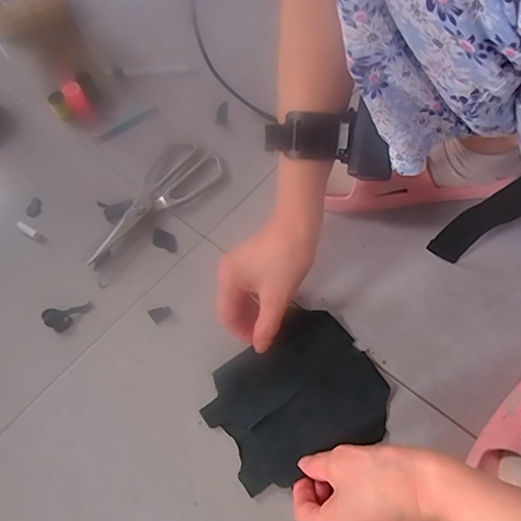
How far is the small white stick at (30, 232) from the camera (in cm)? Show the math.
Opposite edges: (16, 224), (46, 242)
Actual size ≈ 3.9 cm
Apparent size = sqrt((46 - 16)^2 + (242 - 224)^2) = 35 px
Focal length ≈ 450 px
Depth = focal length * actual size / apparent size = 450 * 3.9 / 35 = 50.1 cm
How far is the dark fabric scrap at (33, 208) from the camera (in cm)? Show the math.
Opposite edges: (33, 197), (33, 217)
Actual size ≈ 2.4 cm
Apparent size = 217 - 197 = 20 px
Depth = focal length * actual size / apparent size = 450 * 2.4 / 20 = 54.0 cm
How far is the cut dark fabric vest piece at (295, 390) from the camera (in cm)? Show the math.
Opposite edges: (238, 477), (390, 388)
Actual size ≈ 15.6 cm
Apparent size = sqrt((390 - 238)^2 + (477 - 388)^2) = 176 px
Depth = focal length * actual size / apparent size = 450 * 15.6 / 176 = 39.9 cm
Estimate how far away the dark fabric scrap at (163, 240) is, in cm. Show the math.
Opposite edges: (152, 234), (177, 245)
Actual size ≈ 3.0 cm
Apparent size = sqrt((177 - 152)^2 + (245 - 234)^2) = 27 px
Depth = focal length * actual size / apparent size = 450 * 3.0 / 27 = 50.0 cm
